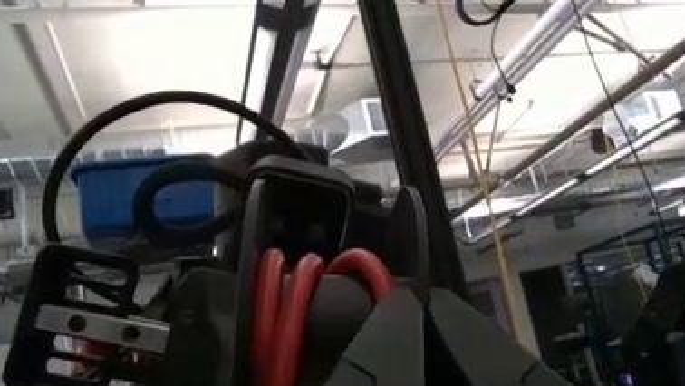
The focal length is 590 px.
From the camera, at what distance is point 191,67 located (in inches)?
140.16

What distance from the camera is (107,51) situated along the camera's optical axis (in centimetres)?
335.2

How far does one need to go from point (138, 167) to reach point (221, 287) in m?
1.754

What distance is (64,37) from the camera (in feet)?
10.525

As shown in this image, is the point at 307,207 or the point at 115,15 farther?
the point at 115,15

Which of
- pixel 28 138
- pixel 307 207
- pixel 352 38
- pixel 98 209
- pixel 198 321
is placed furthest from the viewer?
pixel 28 138

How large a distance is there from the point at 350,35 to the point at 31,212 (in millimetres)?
2843

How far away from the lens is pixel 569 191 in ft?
17.384

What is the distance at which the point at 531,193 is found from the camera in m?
5.369

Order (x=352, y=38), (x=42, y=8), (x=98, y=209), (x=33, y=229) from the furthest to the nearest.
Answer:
1. (x=33, y=229)
2. (x=352, y=38)
3. (x=42, y=8)
4. (x=98, y=209)

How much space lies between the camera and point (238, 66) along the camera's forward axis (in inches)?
142.17

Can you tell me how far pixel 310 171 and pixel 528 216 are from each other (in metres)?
5.427

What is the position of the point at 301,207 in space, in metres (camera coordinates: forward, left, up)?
(0.254, 0.017, -0.006)

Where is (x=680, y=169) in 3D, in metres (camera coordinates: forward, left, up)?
(5.273, -3.160, 0.222)

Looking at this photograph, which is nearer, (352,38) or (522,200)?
(352,38)

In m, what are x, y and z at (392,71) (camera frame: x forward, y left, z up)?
(0.660, -0.057, 0.135)

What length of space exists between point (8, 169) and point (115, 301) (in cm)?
423.8

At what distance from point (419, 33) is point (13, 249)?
11.704 feet

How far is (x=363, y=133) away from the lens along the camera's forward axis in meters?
3.836

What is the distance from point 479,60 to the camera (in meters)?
3.842

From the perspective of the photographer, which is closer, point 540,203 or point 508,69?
point 508,69

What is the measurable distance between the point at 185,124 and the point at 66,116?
0.765 m

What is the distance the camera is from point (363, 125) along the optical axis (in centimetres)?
385.1
